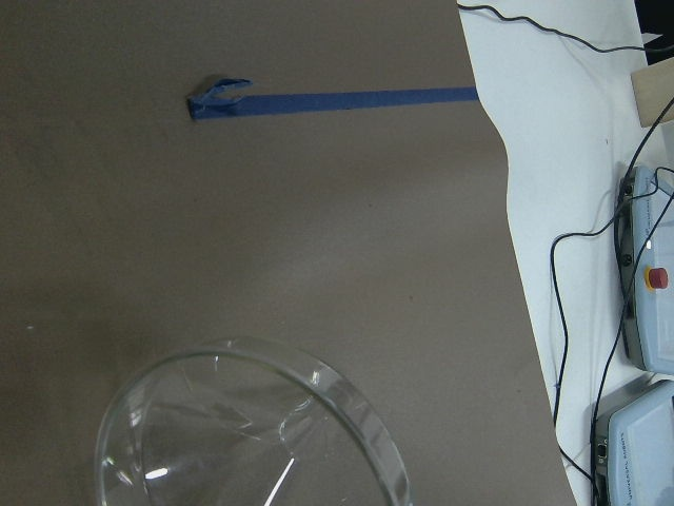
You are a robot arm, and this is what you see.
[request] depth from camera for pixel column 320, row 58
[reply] ~27.1 cm.
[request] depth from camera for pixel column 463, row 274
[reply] ~32.5 cm.
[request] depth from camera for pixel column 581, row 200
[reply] ~64.1 cm.
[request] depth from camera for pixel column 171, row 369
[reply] ~20.7 cm.
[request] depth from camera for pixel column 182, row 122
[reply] ~22.0 cm.
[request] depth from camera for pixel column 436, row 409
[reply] ~29.8 cm.
